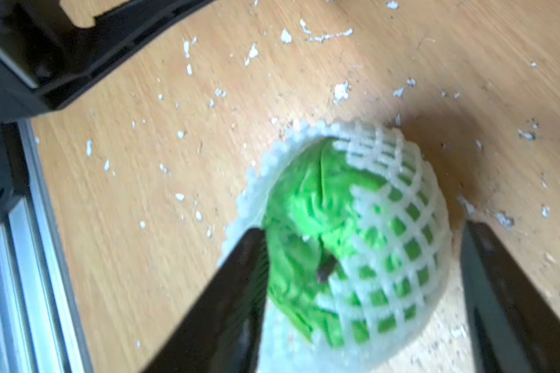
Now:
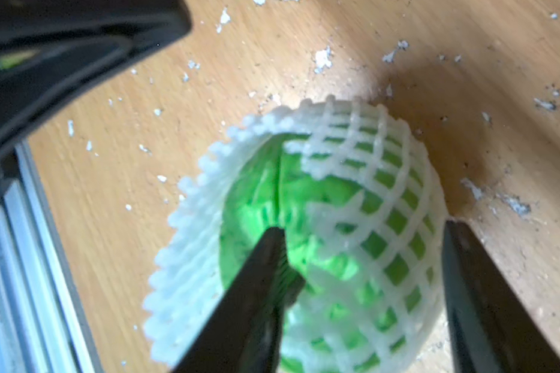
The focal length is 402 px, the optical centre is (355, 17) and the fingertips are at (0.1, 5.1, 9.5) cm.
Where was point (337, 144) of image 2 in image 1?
[369, 149]
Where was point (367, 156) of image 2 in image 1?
[391, 161]
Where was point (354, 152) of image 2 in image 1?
[381, 156]
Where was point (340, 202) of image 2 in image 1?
[374, 189]
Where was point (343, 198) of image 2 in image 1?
[375, 187]
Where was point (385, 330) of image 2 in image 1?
[401, 296]
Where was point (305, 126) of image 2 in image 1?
[345, 133]
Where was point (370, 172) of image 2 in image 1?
[393, 172]
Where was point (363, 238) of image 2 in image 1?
[389, 219]
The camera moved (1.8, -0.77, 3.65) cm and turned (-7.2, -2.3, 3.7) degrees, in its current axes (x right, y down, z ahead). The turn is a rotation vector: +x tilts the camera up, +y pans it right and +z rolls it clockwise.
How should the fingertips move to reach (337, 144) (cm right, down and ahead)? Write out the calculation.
Match in image 1: (369, 149)
Lens distortion: small
Without the rotation = (369, 149) rotated by (7.2, 2.3, -3.7) degrees = (391, 94)
Shift in x = 391 − 337 = 54 px
Pixels from centre = 391 − 355 = 36 px
Depth = (focal length × move right − pixels from centre × move ahead) / shift = (402 × 1.8 − 36 × 3.65) / 54 = (723.6 − 131.4) / 54 = 592.2 / 54 = 11.0 cm
Right of the camera ≈ -0.5 cm
Down from the camera ≈ 3.2 cm
From the fingertips = (right, down, depth) − fingertips = (-0.5, 3.2, 11.0) − (0.1, 5.1, 9.5) = (-0.6, -1.9, 1.5) cm
Between the fingers? no
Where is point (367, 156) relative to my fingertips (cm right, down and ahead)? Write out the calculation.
Match in image 1: (391, 161)
Lens distortion: small
Without the rotation = (391, 161) rotated by (7.2, 2.3, -3.7) degrees = (413, 104)
Shift in y = 104 − 156 = -52 px
Pixels from centre = 104 − 17 = 87 px
Depth = (focal length × move down − pixels from centre × move ahead) / shift = (402 × (-0.77) − 87 × 3.65) / (-52) = (-309.54 − 317.55) / (-52) = -627.09 / (-52) = 12.1 cm
Right of the camera ≈ 0.4 cm
Down from the camera ≈ 3.9 cm
From the fingertips = (right, down, depth) − fingertips = (0.4, 3.9, 12.1) − (0.1, 5.1, 9.5) = (0.3, -1.2, 2.6) cm
Between the fingers? no
